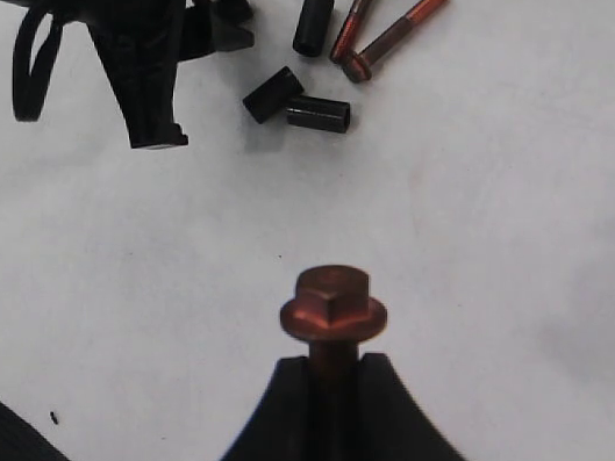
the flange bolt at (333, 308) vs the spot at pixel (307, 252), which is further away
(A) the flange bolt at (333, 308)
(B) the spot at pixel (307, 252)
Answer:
B
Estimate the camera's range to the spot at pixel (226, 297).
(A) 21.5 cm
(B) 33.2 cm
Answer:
B
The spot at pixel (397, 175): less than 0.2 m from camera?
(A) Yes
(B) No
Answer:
B
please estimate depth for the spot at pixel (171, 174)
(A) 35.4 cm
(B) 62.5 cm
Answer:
A
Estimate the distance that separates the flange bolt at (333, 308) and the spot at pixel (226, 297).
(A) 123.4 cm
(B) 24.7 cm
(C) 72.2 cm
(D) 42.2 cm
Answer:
B
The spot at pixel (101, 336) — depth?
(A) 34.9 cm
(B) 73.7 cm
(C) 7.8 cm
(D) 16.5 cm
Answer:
A
